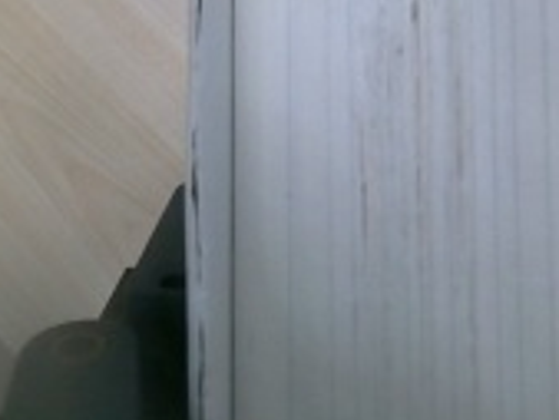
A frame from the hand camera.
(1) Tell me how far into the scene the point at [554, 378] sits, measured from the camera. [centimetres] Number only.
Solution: 6.5
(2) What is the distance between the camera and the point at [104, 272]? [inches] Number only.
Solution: 12.1
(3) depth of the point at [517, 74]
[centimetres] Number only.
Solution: 6.6
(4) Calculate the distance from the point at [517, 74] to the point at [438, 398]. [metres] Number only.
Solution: 0.031
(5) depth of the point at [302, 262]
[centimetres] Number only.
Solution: 6.8
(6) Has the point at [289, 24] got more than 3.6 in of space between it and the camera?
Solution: No
